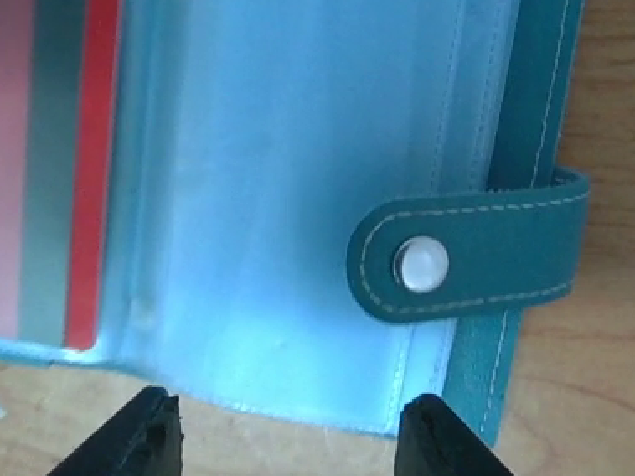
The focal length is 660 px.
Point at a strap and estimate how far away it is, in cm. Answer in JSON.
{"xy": [496, 250], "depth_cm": 11.0}
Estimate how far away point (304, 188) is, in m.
0.123
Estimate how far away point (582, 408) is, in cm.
13.5
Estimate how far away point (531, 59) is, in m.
0.119
